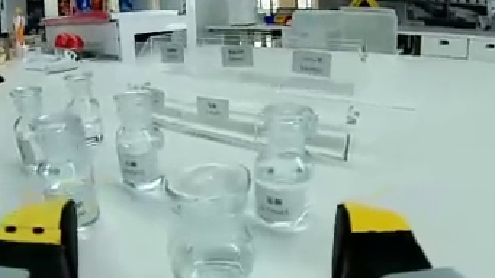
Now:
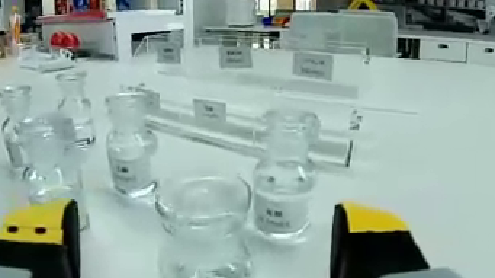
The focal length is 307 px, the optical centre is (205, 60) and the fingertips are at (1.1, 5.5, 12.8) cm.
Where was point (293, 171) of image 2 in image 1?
[292, 161]
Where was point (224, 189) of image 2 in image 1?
[227, 175]
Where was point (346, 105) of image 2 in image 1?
[344, 101]
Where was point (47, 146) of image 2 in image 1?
[60, 141]
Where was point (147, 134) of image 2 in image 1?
[154, 131]
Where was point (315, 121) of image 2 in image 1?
[312, 115]
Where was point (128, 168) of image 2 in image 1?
[136, 162]
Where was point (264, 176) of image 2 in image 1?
[265, 168]
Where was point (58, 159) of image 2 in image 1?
[71, 154]
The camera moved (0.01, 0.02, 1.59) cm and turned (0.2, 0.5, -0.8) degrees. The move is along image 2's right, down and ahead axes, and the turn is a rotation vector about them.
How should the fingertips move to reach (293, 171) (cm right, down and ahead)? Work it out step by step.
Same point in image 1: (292, 161)
Lens distortion: too large to triangulate
Depth by eye ≈ 18.9 cm
Right of the camera ≈ 5.9 cm
Down from the camera ≈ 7.4 cm
Offset = (right, down, depth) - fingertips = (5.9, 7.4, 18.9) - (1.1, 5.5, 12.8) = (4.8, 1.9, 6.1) cm
Between the fingers? no
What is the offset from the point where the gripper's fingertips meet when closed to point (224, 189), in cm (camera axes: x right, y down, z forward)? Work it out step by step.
Same point in image 1: (227, 175)
Lens distortion: too large to triangulate
Depth by eye ≈ 11.6 cm
Right of the camera ≈ 0.8 cm
Down from the camera ≈ 5.2 cm
Offset = (right, down, depth) - fingertips = (0.8, 5.2, 11.6) - (1.1, 5.5, 12.8) = (-0.3, -0.3, -1.2) cm
Between the fingers? yes
